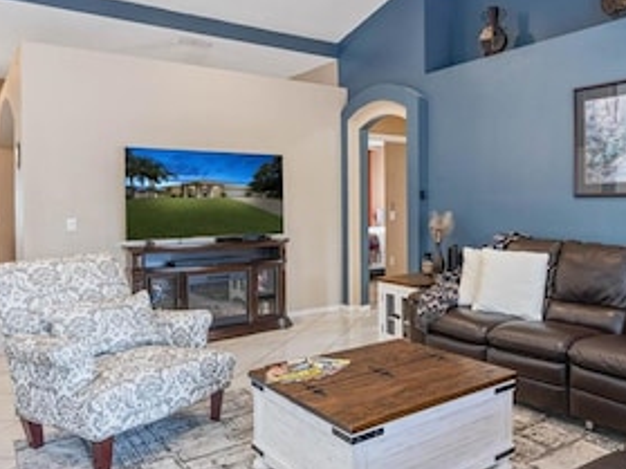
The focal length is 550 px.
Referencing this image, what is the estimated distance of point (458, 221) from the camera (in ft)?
16.9

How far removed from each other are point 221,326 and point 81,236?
4.85 feet

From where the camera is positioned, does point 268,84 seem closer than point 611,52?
No

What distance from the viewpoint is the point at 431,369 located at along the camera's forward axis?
8.68ft

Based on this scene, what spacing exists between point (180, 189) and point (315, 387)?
3.66m

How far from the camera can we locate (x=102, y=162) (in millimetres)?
5764

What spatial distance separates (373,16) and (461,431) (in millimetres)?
4991

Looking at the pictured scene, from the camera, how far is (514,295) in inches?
139

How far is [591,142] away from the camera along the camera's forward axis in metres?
3.74

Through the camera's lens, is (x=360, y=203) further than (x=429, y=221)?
Yes

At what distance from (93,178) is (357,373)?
392 cm

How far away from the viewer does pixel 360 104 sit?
20.8ft

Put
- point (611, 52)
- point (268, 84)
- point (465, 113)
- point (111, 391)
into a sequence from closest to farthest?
point (111, 391) → point (611, 52) → point (465, 113) → point (268, 84)

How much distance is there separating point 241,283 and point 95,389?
2871 mm

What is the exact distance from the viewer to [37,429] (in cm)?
342

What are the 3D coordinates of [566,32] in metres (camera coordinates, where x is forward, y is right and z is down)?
(4.25, 2.19, -1.75)

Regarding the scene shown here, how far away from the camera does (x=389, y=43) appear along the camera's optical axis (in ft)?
19.3

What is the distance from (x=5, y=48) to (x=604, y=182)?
626cm

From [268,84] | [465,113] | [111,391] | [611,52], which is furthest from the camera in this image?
[268,84]

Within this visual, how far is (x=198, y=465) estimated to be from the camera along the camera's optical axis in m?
3.01

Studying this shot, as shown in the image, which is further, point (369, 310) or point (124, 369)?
point (369, 310)

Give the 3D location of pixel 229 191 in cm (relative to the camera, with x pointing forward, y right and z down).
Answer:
(600, -73, -45)

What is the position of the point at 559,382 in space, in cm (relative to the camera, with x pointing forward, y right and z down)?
(291, 141, 85)
